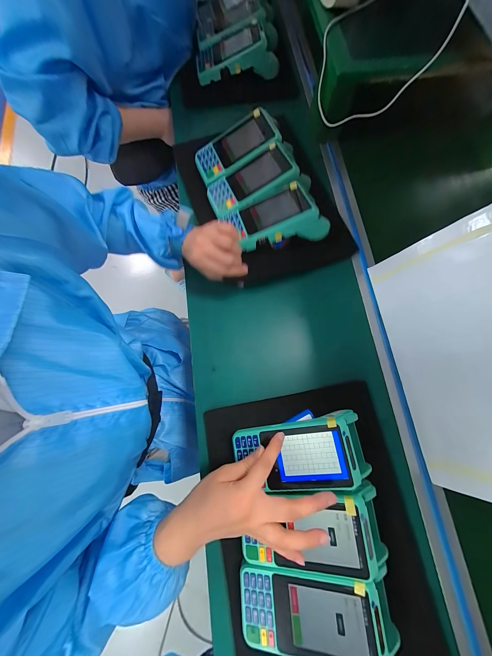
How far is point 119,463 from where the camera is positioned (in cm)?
23.0

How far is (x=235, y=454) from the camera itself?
0.29 m

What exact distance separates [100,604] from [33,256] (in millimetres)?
341

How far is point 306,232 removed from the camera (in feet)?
1.10

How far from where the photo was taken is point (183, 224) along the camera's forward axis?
314 millimetres

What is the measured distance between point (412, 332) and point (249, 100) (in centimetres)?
59.9

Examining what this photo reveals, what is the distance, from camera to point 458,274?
0.978 feet

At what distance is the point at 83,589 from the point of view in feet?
0.77

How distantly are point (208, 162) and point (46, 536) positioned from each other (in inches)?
20.73

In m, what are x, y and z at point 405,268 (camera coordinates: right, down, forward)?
(0.238, -0.088, 0.325)

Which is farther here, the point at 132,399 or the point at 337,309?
the point at 337,309

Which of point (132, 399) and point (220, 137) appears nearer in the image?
point (132, 399)

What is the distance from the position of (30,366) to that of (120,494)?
0.777 ft

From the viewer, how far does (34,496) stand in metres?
0.16

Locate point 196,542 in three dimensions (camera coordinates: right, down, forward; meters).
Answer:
(-0.053, 0.227, 0.231)

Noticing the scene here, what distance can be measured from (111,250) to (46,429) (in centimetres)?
29.3

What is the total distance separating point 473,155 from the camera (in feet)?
1.56

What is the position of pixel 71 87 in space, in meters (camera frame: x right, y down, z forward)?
(-0.256, -0.352, 0.320)

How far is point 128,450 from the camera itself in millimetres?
240

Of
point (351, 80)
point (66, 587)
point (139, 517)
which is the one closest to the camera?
point (66, 587)

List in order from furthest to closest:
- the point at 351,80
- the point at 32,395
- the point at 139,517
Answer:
1. the point at 351,80
2. the point at 139,517
3. the point at 32,395

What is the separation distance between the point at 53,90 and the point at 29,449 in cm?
46.9

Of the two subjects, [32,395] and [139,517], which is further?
[139,517]
